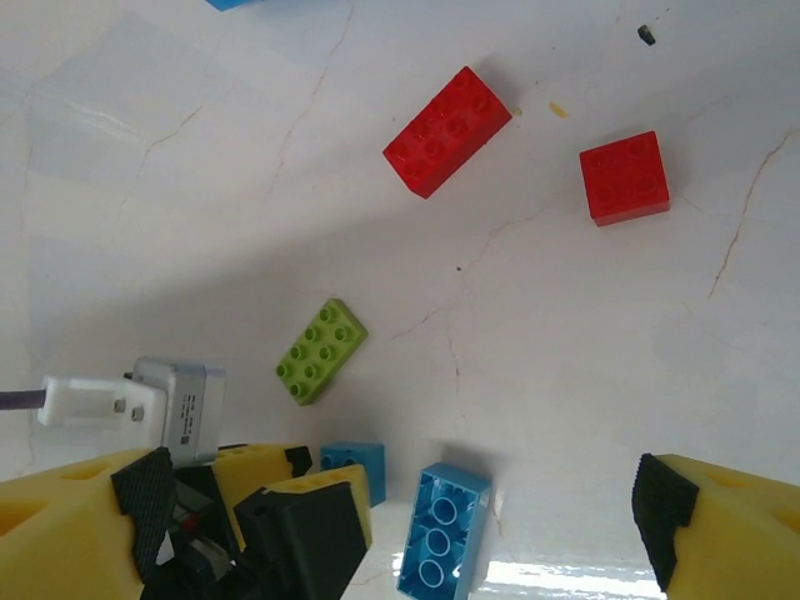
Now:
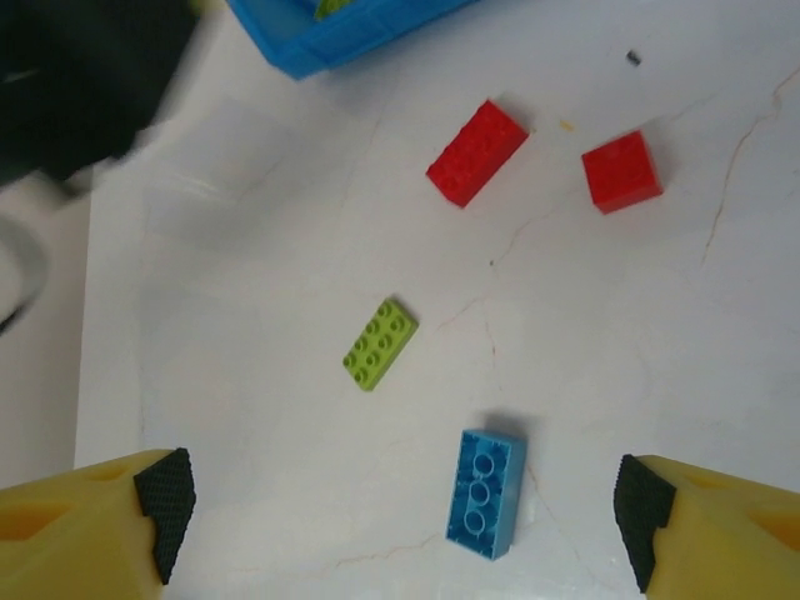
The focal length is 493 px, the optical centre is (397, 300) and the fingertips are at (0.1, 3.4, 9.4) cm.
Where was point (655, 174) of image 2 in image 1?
[667, 187]
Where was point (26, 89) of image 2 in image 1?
out of view
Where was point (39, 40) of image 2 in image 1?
out of view
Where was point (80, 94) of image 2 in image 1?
out of view
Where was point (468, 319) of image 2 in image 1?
[427, 332]
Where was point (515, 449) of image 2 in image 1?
[481, 496]
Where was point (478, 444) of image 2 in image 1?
[437, 487]
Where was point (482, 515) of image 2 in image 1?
[440, 566]
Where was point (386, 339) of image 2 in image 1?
[330, 349]
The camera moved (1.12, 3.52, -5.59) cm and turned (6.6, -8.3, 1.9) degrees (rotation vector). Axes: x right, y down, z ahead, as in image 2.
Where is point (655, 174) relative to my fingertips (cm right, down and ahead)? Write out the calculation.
Match in image 1: (667, 187)
Lens distortion: small
Corrected for the turn = (667, 187) rotated by (-6.6, 8.3, -1.9) degrees = (758, 227)
Disparity in x = 758 - 655 = 103 px
Pixels from centre = 758 - 397 = 361 px
Depth = (focal length * move right - pixels from centre * move ahead) / disparity = (493 * 1.12 - 361 * (-5.59)) / 103 = (552.16 - (-2017.99)) / 103 = 2570.15 / 103 = 25.0 cm
Right of the camera = (x - centre x) * depth / focal length = (655 - 397) * 25.0 / 493 = 13.1 cm
Down from the camera = (y - centre y) * depth / focal length = (174 - 300) * 25.0 / 493 = -6.4 cm
Offset = (right, down, depth) - fingertips = (13.1, -6.4, 25.0) - (0.1, 3.4, 9.4) = (13.0, -9.8, 15.6) cm
Between the fingers? no
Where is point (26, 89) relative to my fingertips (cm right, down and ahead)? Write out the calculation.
Match in image 1: out of view, so can't triangulate
Estimated depth ≈ 12.8 cm
Right of the camera ≈ -9.8 cm
Down from the camera ≈ -5.5 cm
Offset = (right, down, depth) - fingertips = (-9.8, -5.5, 12.8) - (0.1, 3.4, 9.4) = (-9.9, -8.9, 3.4) cm
Between the fingers? no
